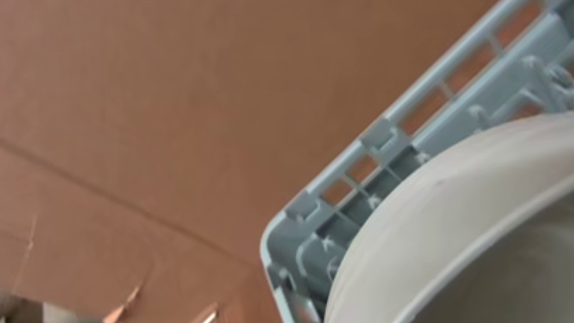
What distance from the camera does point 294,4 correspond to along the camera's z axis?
41.3 cm

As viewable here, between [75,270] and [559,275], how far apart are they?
0.48 m

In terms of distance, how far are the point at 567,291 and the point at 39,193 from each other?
17.12 inches

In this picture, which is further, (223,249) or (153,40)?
(223,249)

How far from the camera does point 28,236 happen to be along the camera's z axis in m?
0.44

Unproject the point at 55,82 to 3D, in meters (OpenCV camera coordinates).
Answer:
(-0.184, -0.062, 0.385)

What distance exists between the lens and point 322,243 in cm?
43.6

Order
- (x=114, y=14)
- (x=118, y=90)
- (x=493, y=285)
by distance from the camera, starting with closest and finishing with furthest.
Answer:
(x=493, y=285)
(x=114, y=14)
(x=118, y=90)

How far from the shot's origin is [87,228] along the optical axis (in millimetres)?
459

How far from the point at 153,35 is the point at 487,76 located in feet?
0.93

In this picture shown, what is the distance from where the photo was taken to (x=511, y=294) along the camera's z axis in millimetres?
105

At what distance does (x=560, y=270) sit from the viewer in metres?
0.10

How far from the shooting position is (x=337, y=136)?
0.50 metres

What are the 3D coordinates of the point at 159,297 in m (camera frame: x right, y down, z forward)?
(-0.147, 0.158, 0.533)

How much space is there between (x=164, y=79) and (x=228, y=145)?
0.291ft

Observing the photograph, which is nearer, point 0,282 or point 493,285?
point 493,285

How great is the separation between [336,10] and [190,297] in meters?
0.36

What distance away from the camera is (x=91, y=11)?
1.207 feet

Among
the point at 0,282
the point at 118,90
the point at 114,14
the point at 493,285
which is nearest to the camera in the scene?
the point at 493,285

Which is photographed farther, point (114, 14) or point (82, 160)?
point (82, 160)

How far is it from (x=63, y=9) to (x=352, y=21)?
24.1cm

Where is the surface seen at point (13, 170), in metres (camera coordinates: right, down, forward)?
(-0.233, 0.009, 0.409)

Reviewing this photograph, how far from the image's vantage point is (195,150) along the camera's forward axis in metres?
0.46
